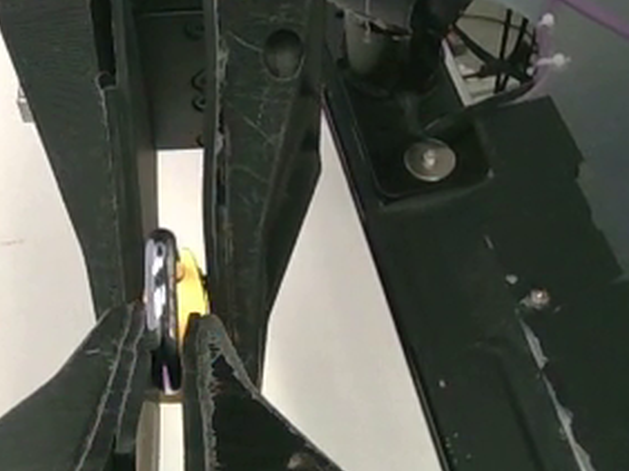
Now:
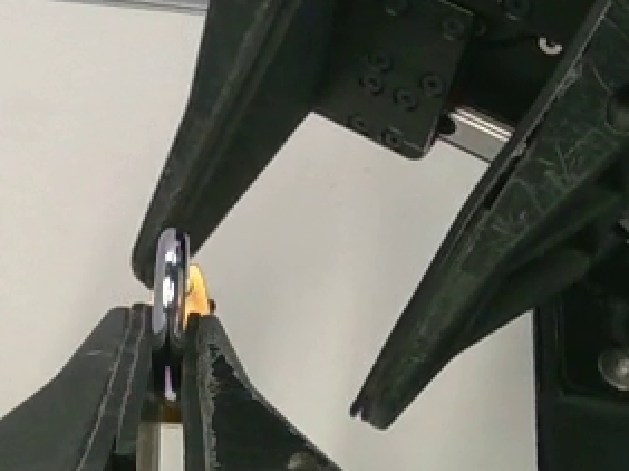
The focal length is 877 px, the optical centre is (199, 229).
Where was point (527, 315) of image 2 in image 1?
[327, 142]
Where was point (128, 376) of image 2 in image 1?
on the gripper
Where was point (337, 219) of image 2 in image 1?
hidden
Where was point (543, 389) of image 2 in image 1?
[363, 208]
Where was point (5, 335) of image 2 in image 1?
out of view
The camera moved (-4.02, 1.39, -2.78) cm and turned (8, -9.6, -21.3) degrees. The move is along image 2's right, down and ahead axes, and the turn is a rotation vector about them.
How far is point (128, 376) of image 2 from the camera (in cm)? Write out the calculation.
Same point in image 1: it moves with the camera, so can't triangulate
Estimated depth ≈ 11.0 cm
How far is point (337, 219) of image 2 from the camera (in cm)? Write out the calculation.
Same point in image 1: hidden, so can't triangulate
Estimated depth ≈ 62.0 cm
